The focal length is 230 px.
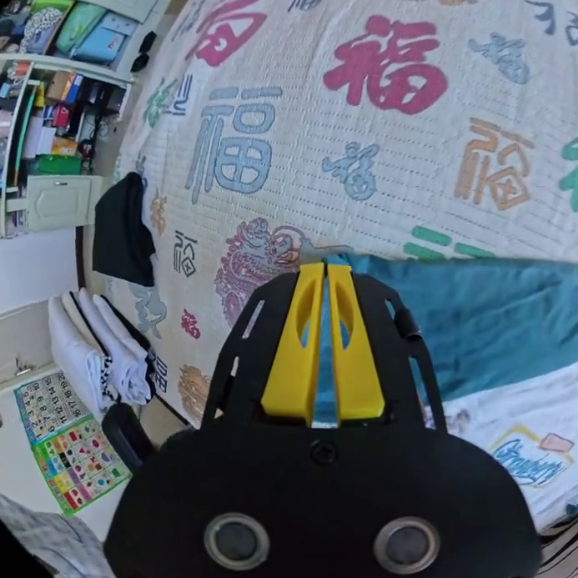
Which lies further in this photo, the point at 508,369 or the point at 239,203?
the point at 239,203

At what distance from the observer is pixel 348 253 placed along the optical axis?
10.31 inches

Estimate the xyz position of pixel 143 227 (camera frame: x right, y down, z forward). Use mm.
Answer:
(-319, -125, 455)

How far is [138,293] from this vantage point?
1.775ft

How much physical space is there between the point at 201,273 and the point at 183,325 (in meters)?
0.14

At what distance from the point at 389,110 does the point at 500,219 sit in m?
0.17

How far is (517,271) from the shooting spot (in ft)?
0.54

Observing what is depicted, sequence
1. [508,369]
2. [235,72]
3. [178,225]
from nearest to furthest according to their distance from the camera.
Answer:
1. [508,369]
2. [235,72]
3. [178,225]

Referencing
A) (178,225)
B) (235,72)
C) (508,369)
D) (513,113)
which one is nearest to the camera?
(513,113)

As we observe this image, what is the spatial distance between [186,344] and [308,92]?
49.2cm

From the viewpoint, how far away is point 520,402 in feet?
0.58

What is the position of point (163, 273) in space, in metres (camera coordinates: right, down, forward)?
(-0.259, -0.027, 0.455)

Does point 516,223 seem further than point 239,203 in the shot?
No

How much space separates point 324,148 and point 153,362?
2.139 feet

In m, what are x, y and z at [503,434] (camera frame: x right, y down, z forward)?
(0.275, 0.209, 0.194)

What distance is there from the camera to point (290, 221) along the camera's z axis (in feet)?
0.94

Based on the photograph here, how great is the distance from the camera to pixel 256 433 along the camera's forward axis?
5.3 cm

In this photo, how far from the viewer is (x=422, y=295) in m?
0.23

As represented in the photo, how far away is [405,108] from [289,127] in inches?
5.75

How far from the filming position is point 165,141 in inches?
14.51

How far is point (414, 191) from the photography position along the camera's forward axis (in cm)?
20.8

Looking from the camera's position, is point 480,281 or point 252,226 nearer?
point 480,281

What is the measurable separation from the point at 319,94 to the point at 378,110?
7.9cm
